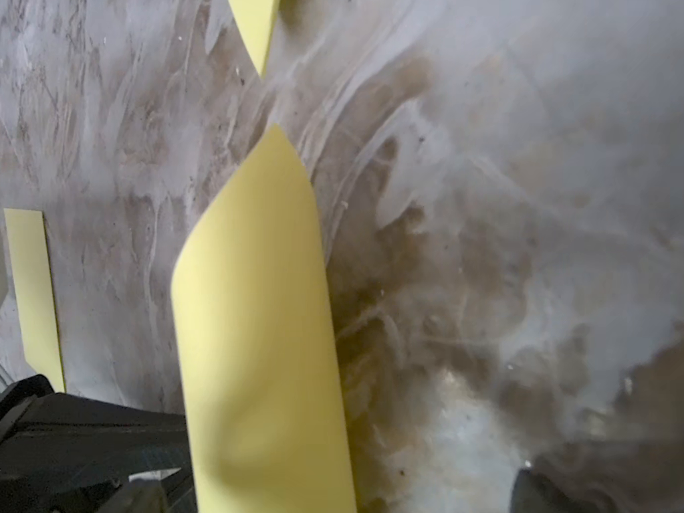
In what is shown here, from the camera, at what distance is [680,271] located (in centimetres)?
7.4

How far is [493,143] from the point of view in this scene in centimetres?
9.2

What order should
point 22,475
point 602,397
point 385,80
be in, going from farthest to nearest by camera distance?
point 22,475 → point 385,80 → point 602,397

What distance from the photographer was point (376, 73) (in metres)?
0.110

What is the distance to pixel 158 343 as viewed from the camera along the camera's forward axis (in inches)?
8.82

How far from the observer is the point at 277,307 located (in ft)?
0.330

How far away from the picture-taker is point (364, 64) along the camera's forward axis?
0.112m

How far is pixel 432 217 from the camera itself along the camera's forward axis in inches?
4.11

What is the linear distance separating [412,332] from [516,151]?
0.048m

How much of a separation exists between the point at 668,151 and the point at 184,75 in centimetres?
15.9

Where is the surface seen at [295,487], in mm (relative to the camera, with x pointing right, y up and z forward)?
(-11, -49, 105)

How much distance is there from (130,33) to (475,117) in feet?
0.571

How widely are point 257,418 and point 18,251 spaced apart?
0.420 meters

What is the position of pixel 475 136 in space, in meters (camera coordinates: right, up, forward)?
(0.028, 0.024, 0.095)

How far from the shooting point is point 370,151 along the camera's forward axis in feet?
0.376

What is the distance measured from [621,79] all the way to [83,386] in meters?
0.361

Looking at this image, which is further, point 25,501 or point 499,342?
point 25,501

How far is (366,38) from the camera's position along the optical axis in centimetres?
11.0

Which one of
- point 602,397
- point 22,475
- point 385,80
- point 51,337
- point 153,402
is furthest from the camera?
point 51,337

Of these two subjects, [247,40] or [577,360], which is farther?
[247,40]

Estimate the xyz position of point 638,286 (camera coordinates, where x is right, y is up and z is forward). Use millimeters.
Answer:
(51, -5, 78)

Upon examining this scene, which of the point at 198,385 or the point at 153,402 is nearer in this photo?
the point at 198,385

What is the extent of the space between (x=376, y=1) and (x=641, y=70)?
0.060m
